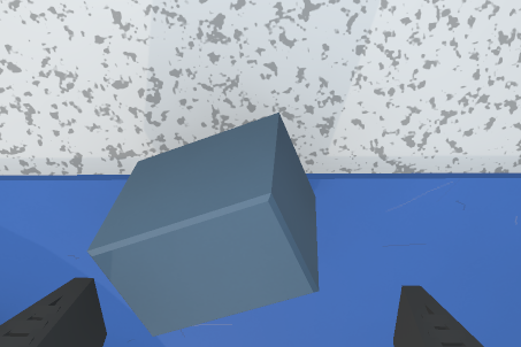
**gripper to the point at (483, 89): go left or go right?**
Easy: right.

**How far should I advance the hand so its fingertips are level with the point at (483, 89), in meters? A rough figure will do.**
Close to 0.04 m.

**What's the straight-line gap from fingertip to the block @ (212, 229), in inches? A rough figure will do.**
About 1 in straight-line.

